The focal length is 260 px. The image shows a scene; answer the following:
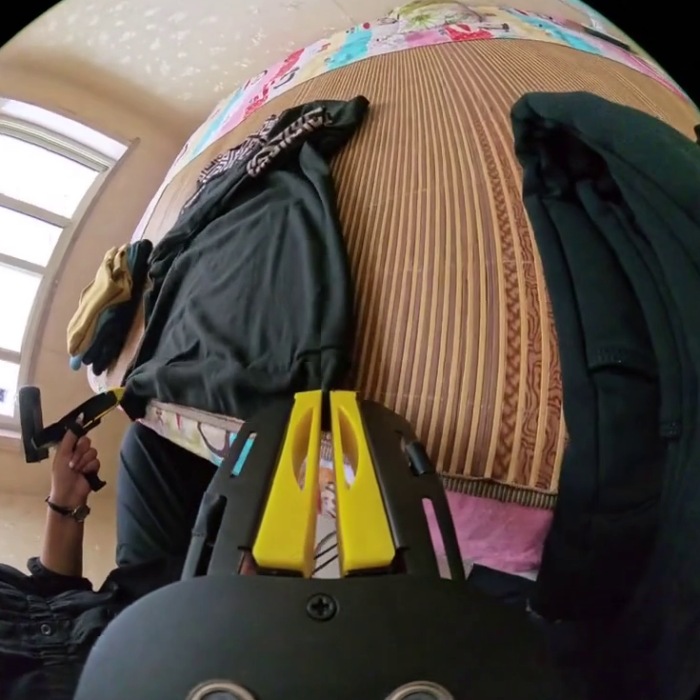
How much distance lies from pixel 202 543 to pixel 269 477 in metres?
0.028

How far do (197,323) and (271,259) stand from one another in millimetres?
108

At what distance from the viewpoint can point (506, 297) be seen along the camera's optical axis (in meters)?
0.145

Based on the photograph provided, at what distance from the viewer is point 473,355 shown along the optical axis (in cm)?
14.5

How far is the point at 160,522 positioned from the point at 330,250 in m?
0.466

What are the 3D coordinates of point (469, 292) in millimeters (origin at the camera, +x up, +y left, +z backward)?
(37, -74, -158)

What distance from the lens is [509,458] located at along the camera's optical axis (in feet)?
0.387

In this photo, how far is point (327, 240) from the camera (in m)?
0.217

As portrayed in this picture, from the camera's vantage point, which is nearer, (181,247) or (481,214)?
(481,214)

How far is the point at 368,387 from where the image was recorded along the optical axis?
17.3cm

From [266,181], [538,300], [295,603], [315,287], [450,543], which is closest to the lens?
[295,603]

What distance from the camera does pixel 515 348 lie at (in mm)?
134

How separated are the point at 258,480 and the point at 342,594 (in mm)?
42

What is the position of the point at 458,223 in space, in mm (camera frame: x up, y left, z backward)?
(93, -78, -177)

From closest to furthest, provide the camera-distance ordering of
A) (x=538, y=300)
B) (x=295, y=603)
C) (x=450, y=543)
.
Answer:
(x=295, y=603) → (x=450, y=543) → (x=538, y=300)

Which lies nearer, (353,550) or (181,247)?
(353,550)

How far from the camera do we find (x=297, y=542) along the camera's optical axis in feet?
0.174

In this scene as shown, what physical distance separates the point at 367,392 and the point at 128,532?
47.5 cm

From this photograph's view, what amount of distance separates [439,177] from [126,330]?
689mm

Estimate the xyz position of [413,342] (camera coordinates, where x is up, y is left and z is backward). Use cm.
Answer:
(0.5, -4.0, -16.5)

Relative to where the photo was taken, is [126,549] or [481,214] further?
[126,549]

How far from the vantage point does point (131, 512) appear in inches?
11.52

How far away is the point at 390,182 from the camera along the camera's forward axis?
22.4cm
